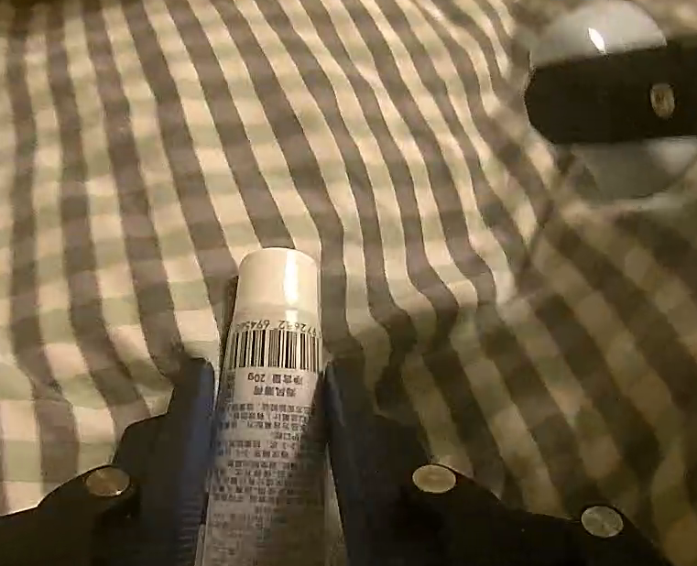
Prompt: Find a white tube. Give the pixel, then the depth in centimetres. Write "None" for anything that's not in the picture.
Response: (265, 485), 10.7 centimeters

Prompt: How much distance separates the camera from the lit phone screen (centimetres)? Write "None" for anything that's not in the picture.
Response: None

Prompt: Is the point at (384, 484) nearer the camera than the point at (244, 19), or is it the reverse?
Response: the point at (384, 484)

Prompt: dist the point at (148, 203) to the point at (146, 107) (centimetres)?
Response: 4.5 centimeters

